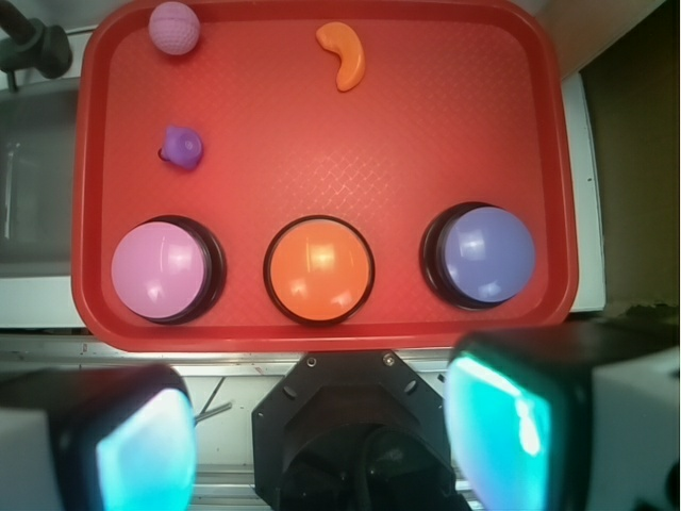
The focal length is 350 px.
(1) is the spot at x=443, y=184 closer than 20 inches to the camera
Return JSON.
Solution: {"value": true}
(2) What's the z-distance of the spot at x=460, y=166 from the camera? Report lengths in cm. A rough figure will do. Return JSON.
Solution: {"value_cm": 30}
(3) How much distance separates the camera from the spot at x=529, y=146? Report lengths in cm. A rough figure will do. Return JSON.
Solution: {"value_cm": 30}
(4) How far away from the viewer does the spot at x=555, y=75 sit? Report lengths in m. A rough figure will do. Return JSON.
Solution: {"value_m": 0.30}
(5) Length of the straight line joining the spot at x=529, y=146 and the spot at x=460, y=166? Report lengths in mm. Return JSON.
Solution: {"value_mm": 69}
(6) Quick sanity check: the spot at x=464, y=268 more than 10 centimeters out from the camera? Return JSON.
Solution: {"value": true}
